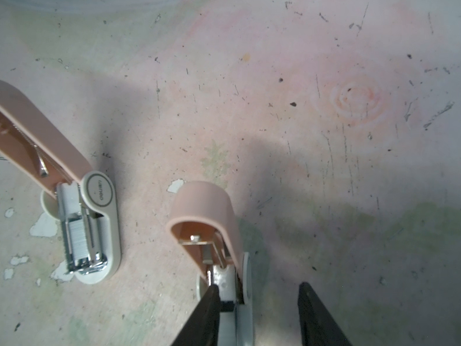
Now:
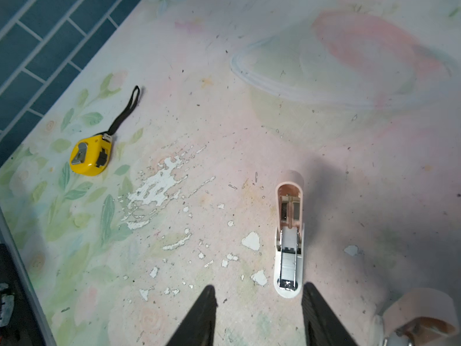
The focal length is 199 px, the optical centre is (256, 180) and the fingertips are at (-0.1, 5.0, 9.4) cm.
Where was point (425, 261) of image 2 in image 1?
[257, 167]
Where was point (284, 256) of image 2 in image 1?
[73, 226]
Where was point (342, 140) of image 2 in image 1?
[146, 50]
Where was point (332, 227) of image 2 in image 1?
[149, 166]
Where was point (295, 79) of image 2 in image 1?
out of view
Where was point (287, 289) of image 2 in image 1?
[93, 270]
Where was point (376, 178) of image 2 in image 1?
[193, 86]
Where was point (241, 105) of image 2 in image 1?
[2, 36]
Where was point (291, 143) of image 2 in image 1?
[82, 72]
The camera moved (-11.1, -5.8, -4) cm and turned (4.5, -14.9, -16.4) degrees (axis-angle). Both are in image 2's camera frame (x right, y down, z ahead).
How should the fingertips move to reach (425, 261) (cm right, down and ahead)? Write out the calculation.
Same point in image 1: (257, 167)
Lens distortion: small
Corrected for the turn = (257, 167) rotated by (-4.5, 14.9, 16.4) degrees = (311, 191)
Shift in x = 311 - 425 = -114 px
Pixels from centre = 311 - 256 = 55 px
Depth = (focal length * move right - pixels from centre * move ahead) / shift = (199 * (-11.1) - 55 * (-4)) / (-114) = (-2208.9 - (-220)) / (-114) = -1988.9 / (-114) = 17.4 cm
Right of the camera: about 14.8 cm
Down from the camera: about 6.6 cm
Offset = (right, down, depth) - fingertips = (14.8, 6.6, 17.4) - (-0.1, 5.0, 9.4) = (14.9, 1.6, 8.0) cm
Is that point where the fingertips would close? no
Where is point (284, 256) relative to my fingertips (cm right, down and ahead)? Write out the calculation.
Same point in image 1: (73, 226)
Lens distortion: small
Corrected for the turn = (73, 226) rotated by (-4.5, 14.9, 16.4) degrees = (144, 194)
Shift in x = 144 - 284 = -140 px
Pixels from centre = 144 - 256 = -112 px
Depth = (focal length * move right - pixels from centre * move ahead) / shift = (199 * (-11.1) - (-112) * (-4)) / (-140) = (-2208.9 - 448) / (-140) = -2656.9 / (-140) = 19.0 cm
Right of the camera: about 2.7 cm
Down from the camera: about 6.8 cm
Offset = (right, down, depth) - fingertips = (2.7, 6.8, 19.0) - (-0.1, 5.0, 9.4) = (2.8, 1.8, 9.6) cm
Is that point where the fingertips would close? no
